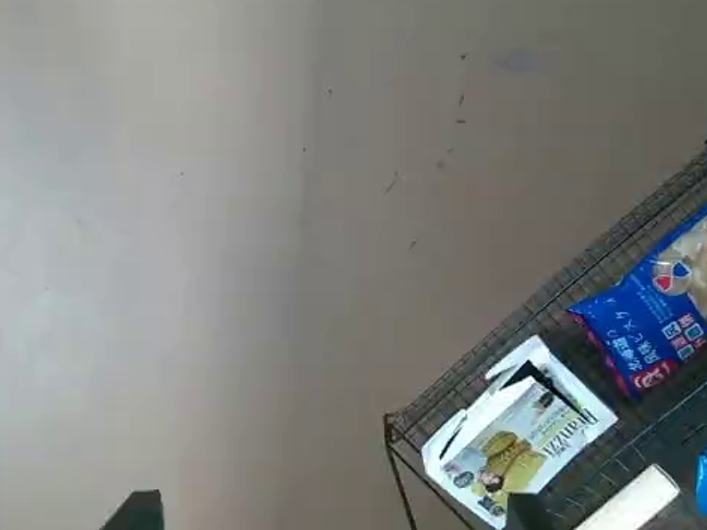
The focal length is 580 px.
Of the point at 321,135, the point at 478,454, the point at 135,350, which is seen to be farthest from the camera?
the point at 135,350

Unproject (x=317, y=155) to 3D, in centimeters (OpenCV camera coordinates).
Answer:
(-3.2, -9.9, 53.7)

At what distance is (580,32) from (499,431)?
1.168 feet

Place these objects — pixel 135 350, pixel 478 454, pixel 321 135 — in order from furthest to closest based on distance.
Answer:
pixel 135 350 > pixel 321 135 > pixel 478 454

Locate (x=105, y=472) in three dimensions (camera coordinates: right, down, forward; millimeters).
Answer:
(-254, 213, 592)

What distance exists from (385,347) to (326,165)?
18.0cm

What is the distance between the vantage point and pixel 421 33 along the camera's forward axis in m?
0.517

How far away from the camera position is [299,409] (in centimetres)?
57.1

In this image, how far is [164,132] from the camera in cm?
54.1

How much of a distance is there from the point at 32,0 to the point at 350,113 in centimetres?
29.8

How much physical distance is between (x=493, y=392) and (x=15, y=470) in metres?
0.491

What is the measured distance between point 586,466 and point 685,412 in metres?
0.108

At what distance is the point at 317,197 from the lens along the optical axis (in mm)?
542

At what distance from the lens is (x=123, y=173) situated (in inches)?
21.59

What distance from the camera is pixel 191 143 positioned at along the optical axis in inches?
21.30

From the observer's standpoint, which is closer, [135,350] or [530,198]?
[530,198]

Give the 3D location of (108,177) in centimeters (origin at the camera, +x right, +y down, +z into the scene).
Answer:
(-22.7, -8.0, 54.9)

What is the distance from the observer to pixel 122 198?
0.552 metres

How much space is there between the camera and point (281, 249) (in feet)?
1.805

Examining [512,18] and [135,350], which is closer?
[512,18]

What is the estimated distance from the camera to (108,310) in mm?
567

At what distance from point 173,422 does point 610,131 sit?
1.640ft
